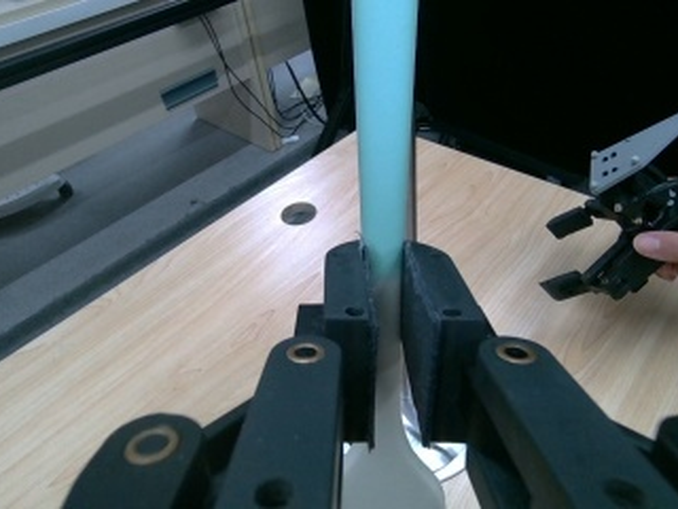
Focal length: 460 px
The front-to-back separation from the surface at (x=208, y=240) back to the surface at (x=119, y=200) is 131 centimeters.
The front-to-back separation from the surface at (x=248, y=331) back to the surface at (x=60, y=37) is 56 centimeters.
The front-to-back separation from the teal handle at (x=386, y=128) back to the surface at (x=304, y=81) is 231 centimeters.
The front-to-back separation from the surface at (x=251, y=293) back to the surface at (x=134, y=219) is 128 centimeters.
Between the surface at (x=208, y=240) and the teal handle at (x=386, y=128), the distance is 56 centimeters.
